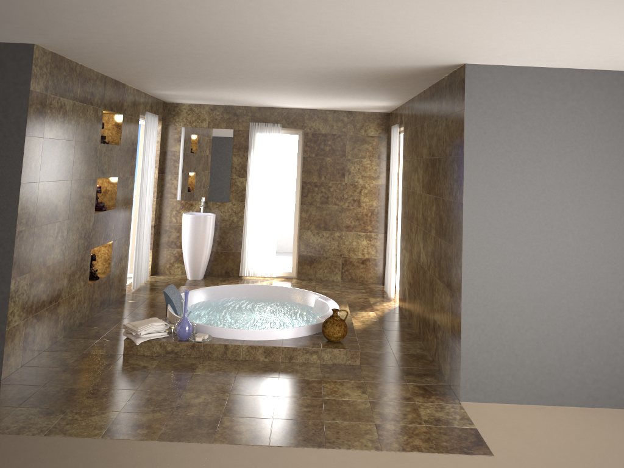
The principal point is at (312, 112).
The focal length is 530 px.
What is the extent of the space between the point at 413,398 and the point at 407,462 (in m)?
0.86

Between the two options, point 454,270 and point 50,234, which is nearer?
point 454,270

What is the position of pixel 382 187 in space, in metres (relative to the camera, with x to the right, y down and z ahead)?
(1.04, 1.10, 7.77)

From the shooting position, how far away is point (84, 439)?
122 inches

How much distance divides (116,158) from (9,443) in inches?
128

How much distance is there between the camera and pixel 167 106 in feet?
25.8

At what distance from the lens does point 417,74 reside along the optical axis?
462 centimetres

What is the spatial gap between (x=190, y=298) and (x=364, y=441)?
3.06 meters

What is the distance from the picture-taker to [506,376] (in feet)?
12.6

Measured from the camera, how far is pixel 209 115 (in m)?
7.86

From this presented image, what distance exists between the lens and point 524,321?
12.8 feet

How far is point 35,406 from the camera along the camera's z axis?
3.47 meters

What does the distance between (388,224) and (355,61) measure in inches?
145

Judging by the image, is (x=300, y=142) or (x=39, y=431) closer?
(x=39, y=431)

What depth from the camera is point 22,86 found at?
4.04 meters

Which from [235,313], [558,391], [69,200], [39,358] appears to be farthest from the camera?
[235,313]

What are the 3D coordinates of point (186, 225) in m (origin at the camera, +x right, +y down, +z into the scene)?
(-1.75, 1.56, 7.31)

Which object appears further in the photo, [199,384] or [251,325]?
[251,325]

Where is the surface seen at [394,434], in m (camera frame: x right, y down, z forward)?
(0.52, 2.02, 3.32)

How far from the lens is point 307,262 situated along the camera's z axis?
25.1 feet

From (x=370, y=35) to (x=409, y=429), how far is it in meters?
2.54

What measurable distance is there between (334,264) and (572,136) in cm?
447

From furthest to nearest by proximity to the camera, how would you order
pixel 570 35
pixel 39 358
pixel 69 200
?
pixel 69 200 > pixel 39 358 > pixel 570 35
